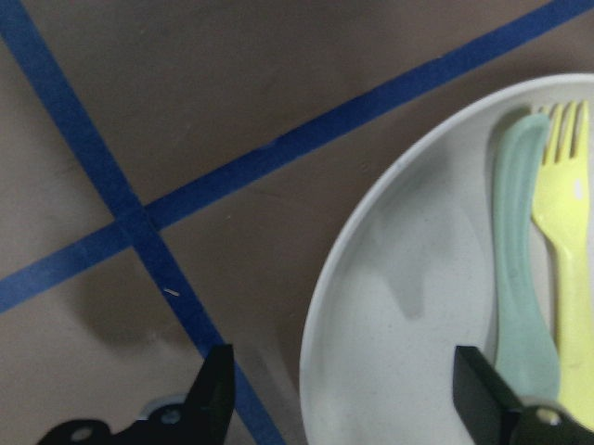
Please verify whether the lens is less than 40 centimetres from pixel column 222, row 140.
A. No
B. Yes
B.
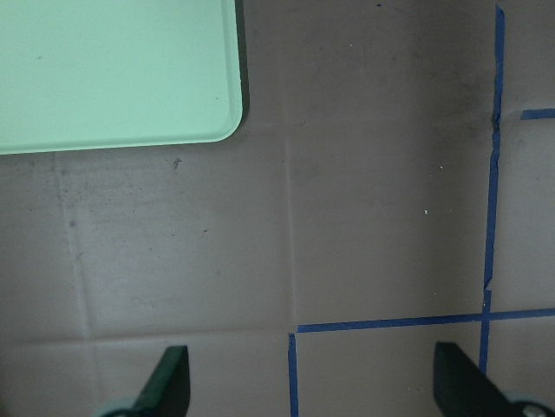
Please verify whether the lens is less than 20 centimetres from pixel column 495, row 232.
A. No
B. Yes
A.
